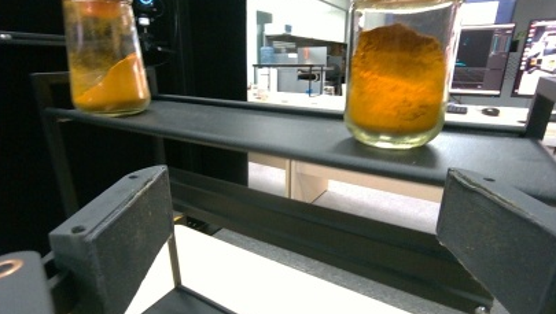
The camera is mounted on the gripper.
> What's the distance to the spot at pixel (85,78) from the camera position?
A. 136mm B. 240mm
B. 240mm
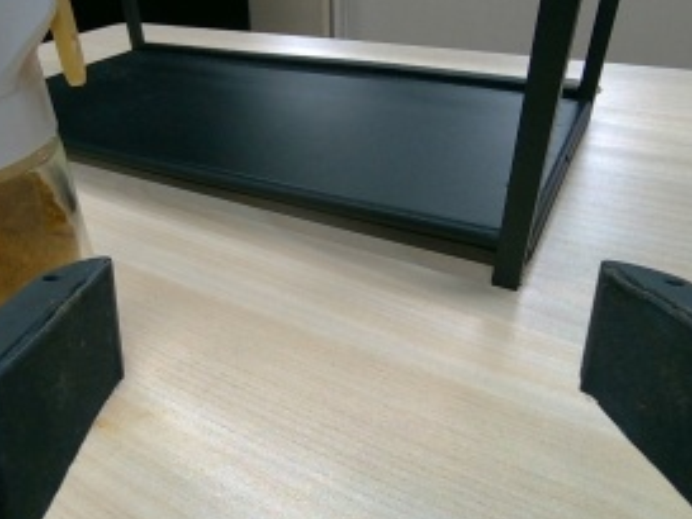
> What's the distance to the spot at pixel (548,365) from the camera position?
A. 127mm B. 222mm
B. 222mm
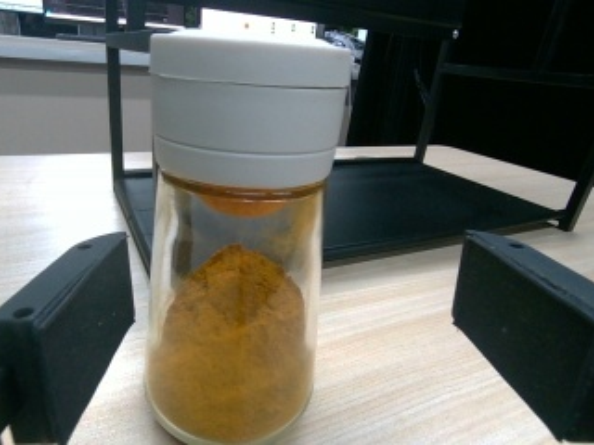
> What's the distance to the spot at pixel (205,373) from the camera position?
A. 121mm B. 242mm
A. 121mm
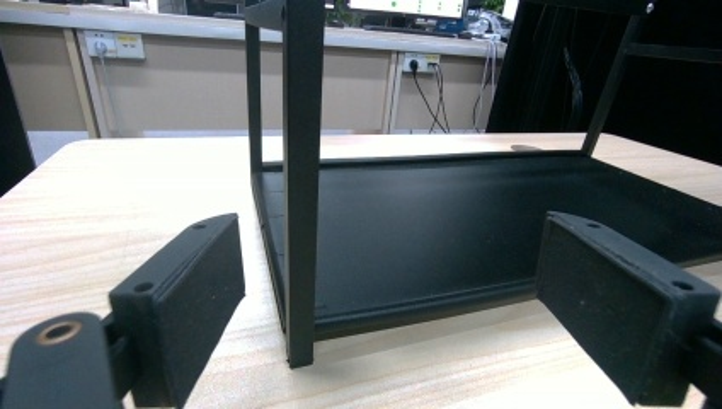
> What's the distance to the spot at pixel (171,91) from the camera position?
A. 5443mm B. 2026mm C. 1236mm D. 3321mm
C. 1236mm
